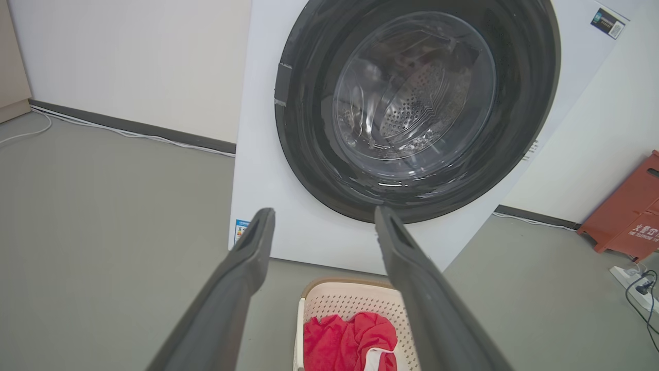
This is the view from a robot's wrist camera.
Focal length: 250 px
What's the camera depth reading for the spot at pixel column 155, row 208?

Approximately 0.715 m.

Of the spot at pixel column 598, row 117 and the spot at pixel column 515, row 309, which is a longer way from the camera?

The spot at pixel column 598, row 117.

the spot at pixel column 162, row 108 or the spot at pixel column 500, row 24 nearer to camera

The spot at pixel column 500, row 24 is closer to the camera.

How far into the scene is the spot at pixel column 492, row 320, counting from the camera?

It's about 0.770 m away.

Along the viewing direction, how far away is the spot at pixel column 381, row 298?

That's 0.561 m.

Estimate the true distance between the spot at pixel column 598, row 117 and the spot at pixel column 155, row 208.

Just about 1.862 m.

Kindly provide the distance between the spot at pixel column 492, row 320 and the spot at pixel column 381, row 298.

They're about 0.477 m apart.

